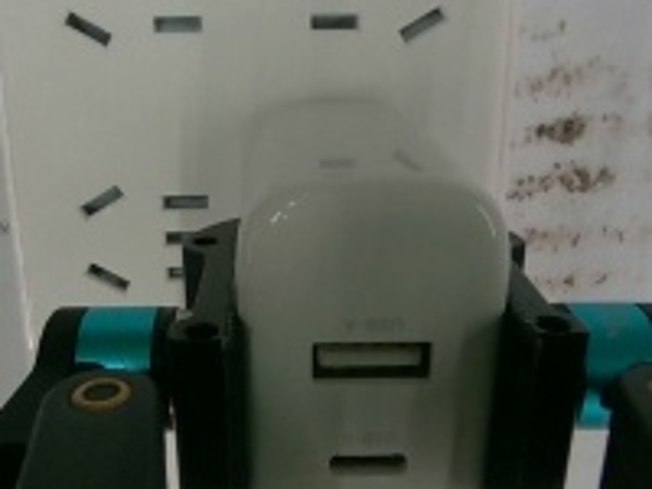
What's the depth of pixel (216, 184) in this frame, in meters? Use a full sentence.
The z-distance from the camera to pixel (216, 184) is 0.119 meters.
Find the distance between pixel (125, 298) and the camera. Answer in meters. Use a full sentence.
Looking through the camera, pixel (125, 298) is about 0.122 meters away.
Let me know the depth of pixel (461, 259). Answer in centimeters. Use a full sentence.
Pixel (461, 259) appears at a camera distance of 8.2 centimeters.
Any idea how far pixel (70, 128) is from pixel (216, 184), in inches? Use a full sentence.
Going straight from pixel (70, 128) to pixel (216, 184) covers 1.0 inches.
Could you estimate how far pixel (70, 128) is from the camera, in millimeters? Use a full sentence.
The camera is separated from pixel (70, 128) by 114 millimeters.
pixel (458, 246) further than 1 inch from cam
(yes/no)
yes
